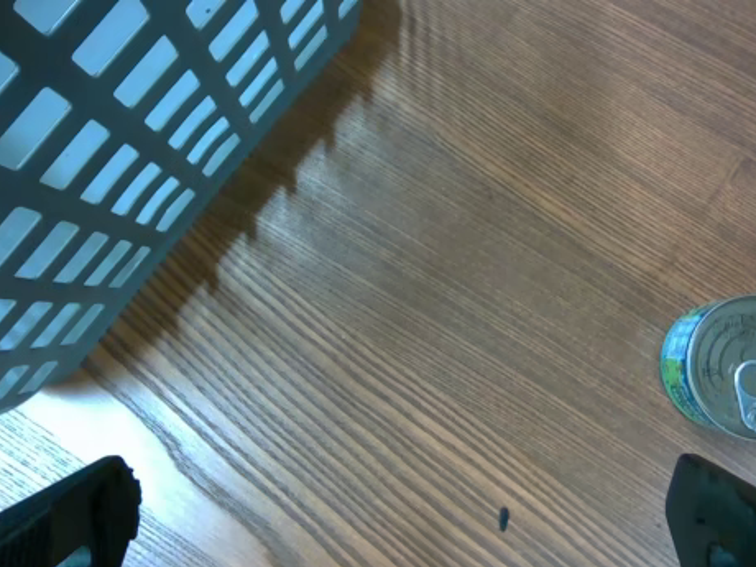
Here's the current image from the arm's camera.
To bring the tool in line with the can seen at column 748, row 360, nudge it right.
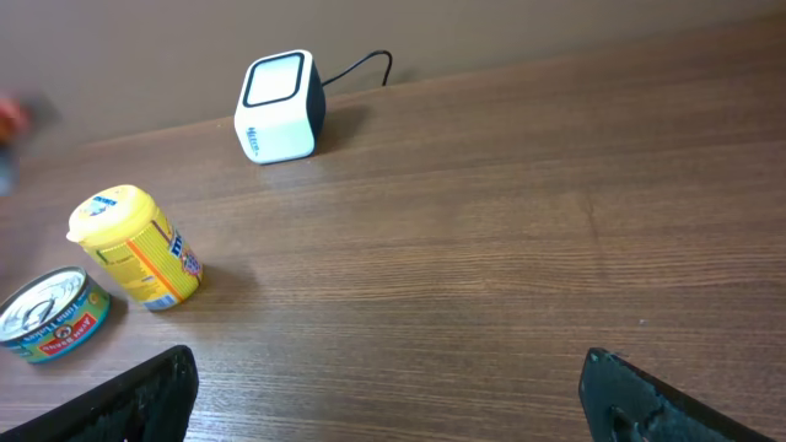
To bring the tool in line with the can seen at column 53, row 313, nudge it left.
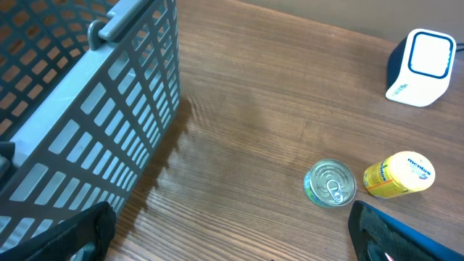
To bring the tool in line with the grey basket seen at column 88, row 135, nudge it left.
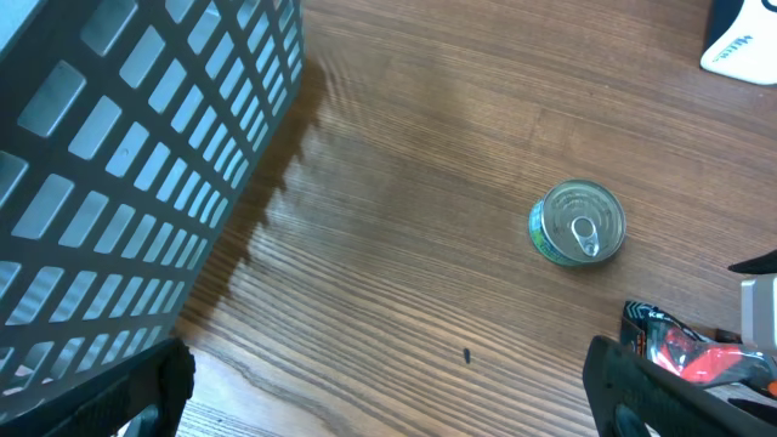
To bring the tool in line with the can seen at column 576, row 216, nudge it right.
